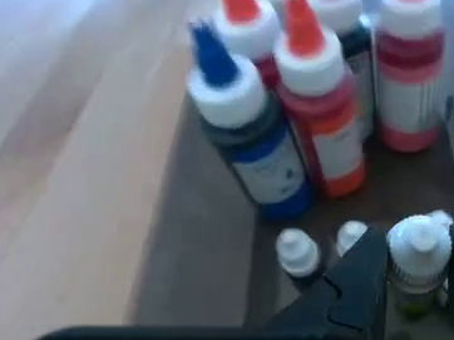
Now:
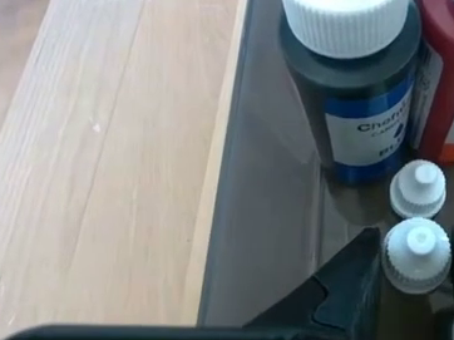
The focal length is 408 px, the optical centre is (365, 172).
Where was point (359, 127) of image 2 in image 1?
[256, 170]
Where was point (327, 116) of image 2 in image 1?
[234, 164]
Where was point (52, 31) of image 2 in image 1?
[71, 151]
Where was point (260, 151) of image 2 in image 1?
[212, 210]
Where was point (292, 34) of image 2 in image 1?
[207, 119]
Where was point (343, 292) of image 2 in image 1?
on the gripper
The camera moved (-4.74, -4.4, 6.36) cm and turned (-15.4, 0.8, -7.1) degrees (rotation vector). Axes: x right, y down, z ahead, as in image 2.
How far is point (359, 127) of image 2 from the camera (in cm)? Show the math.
Match in image 1: (256, 170)
Lens distortion: small
Corrected for the turn = (256, 170) rotated by (15.4, -0.8, 7.1) degrees = (253, 43)
Shift in x = 253 - 359 = -106 px
Pixels from centre = 253 - 365 = -112 px
Depth = (focal length * move right - pixels from centre * move ahead) / shift = (408 * (-4.74) - (-112) * 6.36) / (-106) = (-1933.92 - (-712.32)) / (-106) = -1221.6 / (-106) = 11.5 cm
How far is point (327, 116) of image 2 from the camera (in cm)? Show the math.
Match in image 1: (234, 164)
Lens distortion: small
Corrected for the turn = (234, 164) rotated by (15.4, -0.8, 7.1) degrees = (230, 33)
Shift in x = 230 - 327 = -97 px
Pixels from centre = 230 - 365 = -135 px
Depth = (focal length * move right - pixels from centre * move ahead) / shift = (408 * (-4.74) - (-135) * 6.36) / (-97) = (-1933.92 - (-858.6)) / (-97) = -1075.32 / (-97) = 11.1 cm
